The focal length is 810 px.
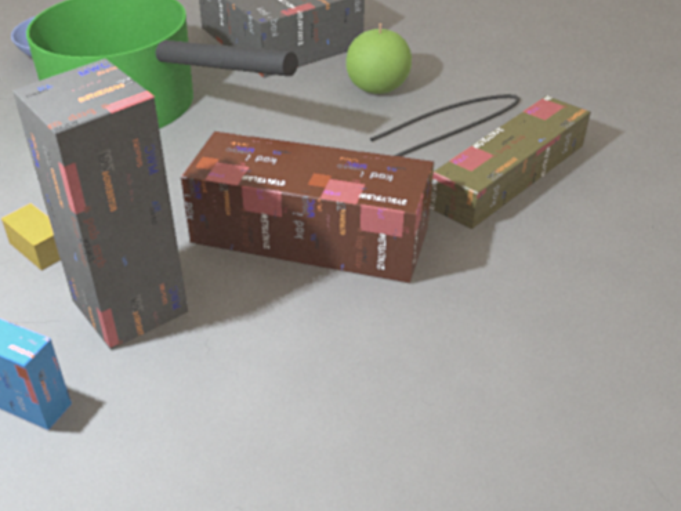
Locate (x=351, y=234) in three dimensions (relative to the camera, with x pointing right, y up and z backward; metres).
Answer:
(0.008, 0.017, -0.653)

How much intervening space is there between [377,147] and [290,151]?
0.160 meters

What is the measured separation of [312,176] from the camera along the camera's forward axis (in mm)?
663

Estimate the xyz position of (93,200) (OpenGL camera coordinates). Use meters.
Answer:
(-0.165, 0.037, -0.527)

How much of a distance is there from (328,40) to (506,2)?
0.273 m

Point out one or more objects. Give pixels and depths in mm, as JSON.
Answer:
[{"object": "pot", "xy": [134, 29], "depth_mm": 935}, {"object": "box", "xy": [2, 365], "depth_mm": 517}]

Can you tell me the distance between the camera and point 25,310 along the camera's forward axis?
641 mm

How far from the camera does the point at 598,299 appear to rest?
660mm

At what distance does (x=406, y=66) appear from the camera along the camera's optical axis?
882mm

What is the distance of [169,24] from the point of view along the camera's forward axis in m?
0.910

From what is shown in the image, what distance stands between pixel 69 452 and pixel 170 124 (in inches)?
16.95

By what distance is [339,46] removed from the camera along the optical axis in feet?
3.211

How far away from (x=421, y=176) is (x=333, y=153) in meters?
0.078

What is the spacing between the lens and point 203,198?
2.201ft

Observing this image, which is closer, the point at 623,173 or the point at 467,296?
the point at 467,296

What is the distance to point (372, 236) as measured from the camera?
650mm
